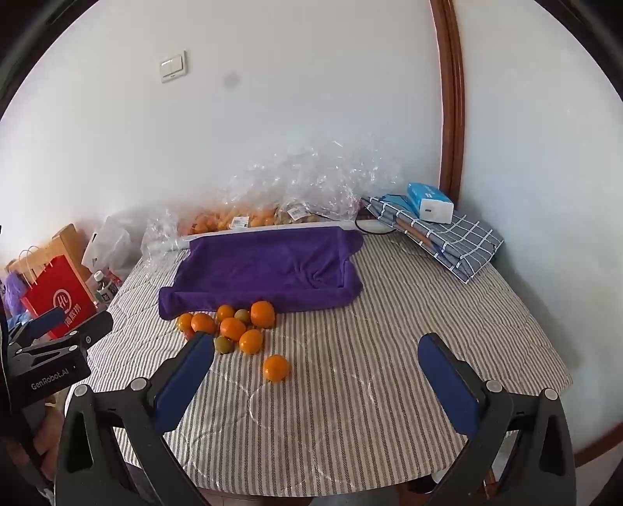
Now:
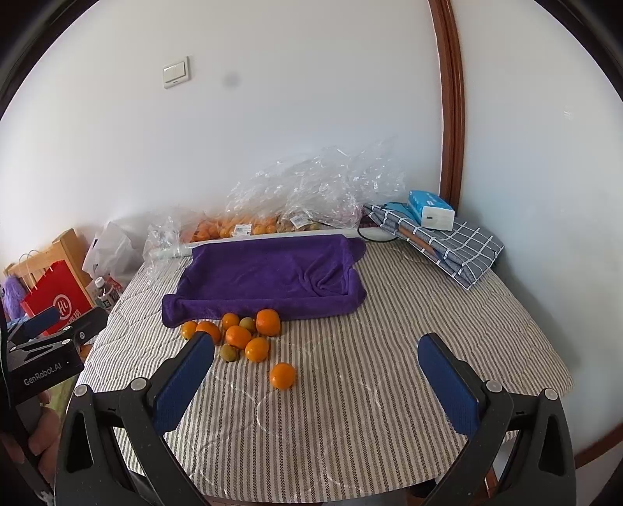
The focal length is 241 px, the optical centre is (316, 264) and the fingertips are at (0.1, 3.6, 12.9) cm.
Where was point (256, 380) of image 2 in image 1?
[249, 372]
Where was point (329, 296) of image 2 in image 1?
[324, 289]
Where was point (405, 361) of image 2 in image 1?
[400, 355]
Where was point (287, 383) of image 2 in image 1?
[279, 376]
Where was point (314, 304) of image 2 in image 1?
[309, 296]
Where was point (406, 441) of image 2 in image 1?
[399, 436]
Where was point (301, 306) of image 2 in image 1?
[296, 299]
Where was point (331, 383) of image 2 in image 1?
[324, 376]
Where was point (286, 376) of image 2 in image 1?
[279, 368]
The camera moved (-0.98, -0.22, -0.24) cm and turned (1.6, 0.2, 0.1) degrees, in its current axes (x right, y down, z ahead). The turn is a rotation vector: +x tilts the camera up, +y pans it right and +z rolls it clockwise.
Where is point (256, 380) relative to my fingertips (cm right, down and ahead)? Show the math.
Match in image 1: (249, 372)
Lens distortion: too large to triangulate
Depth by eye ≈ 29.7 cm
Right of the camera ≈ -8.3 cm
Down from the camera ≈ 15.9 cm
From the fingertips = (right, down, depth) − fingertips = (-8.3, 15.9, 29.7) − (0.1, 3.6, 12.9) = (-8.4, 12.3, 16.8) cm
Would closing now pinch that exact spot? no
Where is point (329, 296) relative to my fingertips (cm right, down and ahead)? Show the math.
Match in image 1: (324, 289)
Lens distortion: small
With the camera's turn undone = (324, 289) rotated by (-1.6, -0.2, -0.1) degrees = (323, 296)
Shift in x = 323 − 329 = -6 px, too small to triangulate
Depth by eye ≈ 37.5 cm
Right of the camera = (x − centre x) × depth / focal length = (329 − 316) × 37.5 / 241 = 2.0 cm
Down from the camera = (y − centre y) × depth / focal length = (296 − 264) × 37.5 / 241 = 5.0 cm
From the fingertips = (right, down, depth) − fingertips = (2.0, 5.0, 37.5) − (0.1, 3.6, 12.9) = (1.9, 1.4, 24.6) cm
Would closing now pinch that exact spot? no
